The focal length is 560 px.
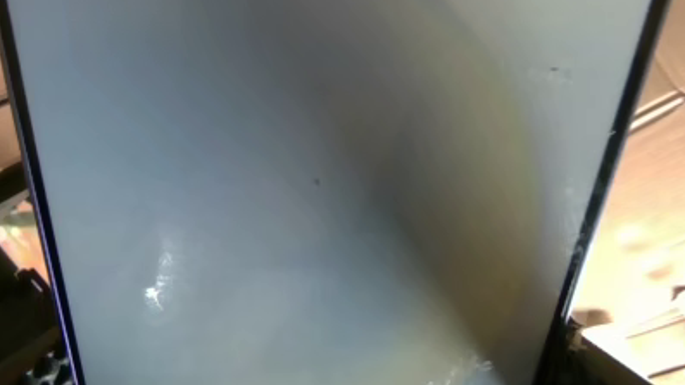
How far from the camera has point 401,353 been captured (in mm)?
88

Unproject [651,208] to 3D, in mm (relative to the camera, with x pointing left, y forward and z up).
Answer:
(-453, 878, -21)

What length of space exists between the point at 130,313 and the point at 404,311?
40 mm

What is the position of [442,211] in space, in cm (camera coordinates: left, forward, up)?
(-1.3, 7.7, -0.2)

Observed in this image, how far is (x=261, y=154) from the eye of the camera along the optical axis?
70 mm

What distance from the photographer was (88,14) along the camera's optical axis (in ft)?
0.196

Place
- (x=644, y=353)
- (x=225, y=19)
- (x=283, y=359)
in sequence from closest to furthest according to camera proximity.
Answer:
(x=225, y=19)
(x=283, y=359)
(x=644, y=353)

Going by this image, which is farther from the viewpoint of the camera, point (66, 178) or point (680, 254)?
point (680, 254)

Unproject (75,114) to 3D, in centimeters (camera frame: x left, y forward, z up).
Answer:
(3.3, 6.5, 0.9)

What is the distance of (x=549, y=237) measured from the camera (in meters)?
0.080

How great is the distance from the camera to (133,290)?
7.8 cm

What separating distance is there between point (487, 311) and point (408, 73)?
39mm

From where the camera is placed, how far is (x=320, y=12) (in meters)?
0.063

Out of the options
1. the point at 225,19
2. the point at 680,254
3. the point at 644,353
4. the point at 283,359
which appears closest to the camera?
the point at 225,19

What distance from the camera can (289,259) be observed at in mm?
78

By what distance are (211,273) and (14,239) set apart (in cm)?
48.6

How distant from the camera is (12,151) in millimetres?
466

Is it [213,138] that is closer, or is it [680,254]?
[213,138]

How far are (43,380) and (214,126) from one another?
0.148ft

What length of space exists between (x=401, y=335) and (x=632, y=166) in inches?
34.51

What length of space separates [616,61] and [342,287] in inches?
1.79

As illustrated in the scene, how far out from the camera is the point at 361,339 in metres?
0.086

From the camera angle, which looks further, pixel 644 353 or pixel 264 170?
pixel 644 353
